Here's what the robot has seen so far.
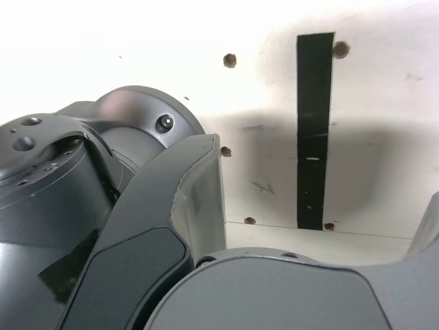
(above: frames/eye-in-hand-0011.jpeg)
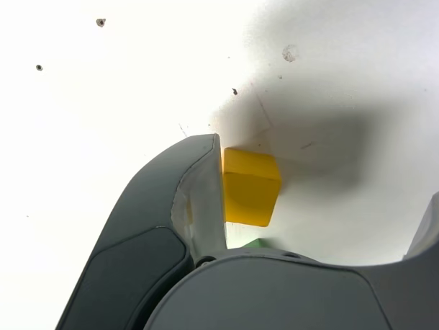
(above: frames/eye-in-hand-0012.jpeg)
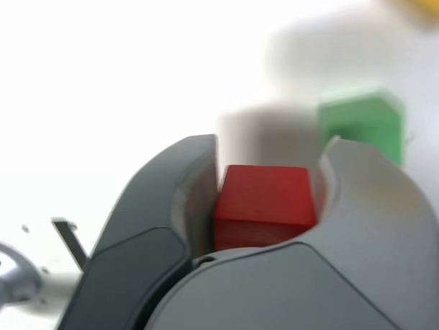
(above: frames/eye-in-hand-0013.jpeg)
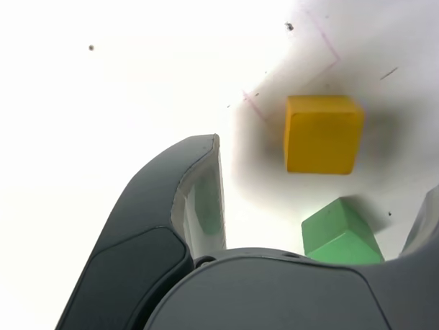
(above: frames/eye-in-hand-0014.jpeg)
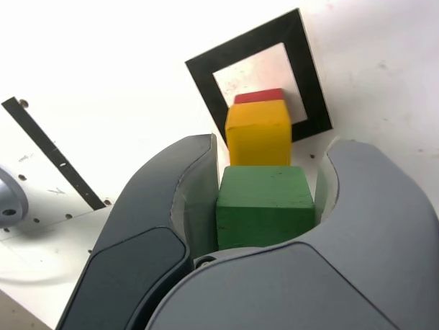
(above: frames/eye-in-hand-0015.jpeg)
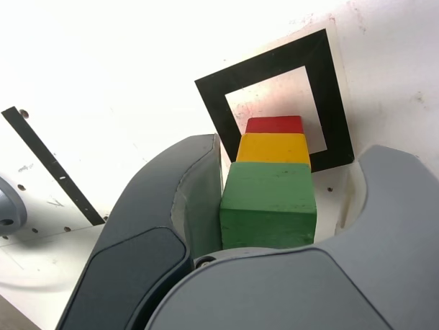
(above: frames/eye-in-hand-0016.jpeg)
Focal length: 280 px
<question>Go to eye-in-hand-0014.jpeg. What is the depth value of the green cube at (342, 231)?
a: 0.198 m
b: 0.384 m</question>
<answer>a: 0.198 m</answer>
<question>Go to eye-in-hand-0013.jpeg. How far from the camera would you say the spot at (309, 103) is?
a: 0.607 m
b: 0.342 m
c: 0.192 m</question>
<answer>c: 0.192 m</answer>
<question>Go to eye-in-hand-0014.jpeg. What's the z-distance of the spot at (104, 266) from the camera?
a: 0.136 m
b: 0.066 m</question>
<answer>b: 0.066 m</answer>
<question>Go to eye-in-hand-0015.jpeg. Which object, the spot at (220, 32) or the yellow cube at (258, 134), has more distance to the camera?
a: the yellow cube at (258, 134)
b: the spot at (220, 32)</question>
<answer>b: the spot at (220, 32)</answer>
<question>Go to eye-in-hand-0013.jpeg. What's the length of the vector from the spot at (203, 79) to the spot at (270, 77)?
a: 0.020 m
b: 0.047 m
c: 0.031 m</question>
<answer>b: 0.047 m</answer>
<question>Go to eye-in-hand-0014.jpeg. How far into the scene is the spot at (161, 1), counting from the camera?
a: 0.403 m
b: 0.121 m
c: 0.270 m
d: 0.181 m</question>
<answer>d: 0.181 m</answer>
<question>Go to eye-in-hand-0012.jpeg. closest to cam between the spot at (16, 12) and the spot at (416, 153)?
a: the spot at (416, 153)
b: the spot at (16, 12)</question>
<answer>b: the spot at (16, 12)</answer>
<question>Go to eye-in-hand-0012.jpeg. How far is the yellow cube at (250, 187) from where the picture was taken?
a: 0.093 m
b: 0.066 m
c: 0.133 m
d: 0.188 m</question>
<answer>d: 0.188 m</answer>
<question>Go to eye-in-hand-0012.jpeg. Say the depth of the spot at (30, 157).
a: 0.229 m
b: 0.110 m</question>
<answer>a: 0.229 m</answer>
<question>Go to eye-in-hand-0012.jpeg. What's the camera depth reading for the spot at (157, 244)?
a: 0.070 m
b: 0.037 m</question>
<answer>a: 0.070 m</answer>
